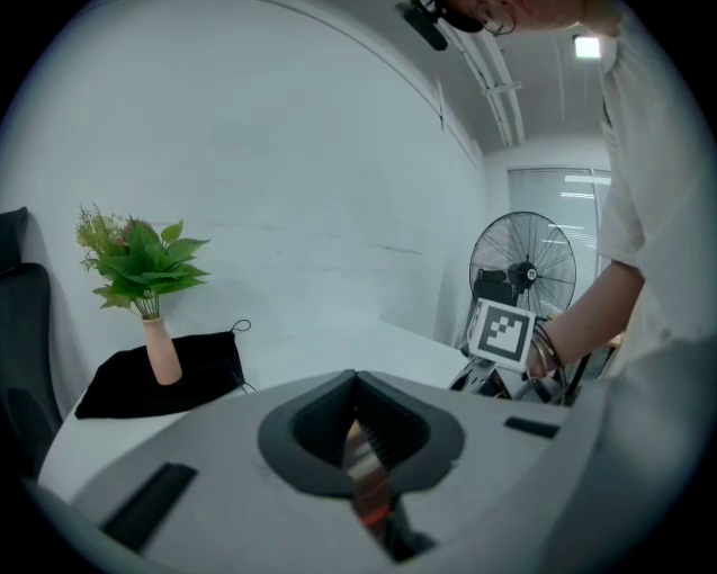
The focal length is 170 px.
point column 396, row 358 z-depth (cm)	42.1
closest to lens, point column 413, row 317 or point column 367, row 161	point column 367, row 161
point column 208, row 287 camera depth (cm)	33.4
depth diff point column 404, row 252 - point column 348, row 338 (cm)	24.2
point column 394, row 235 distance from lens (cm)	70.4
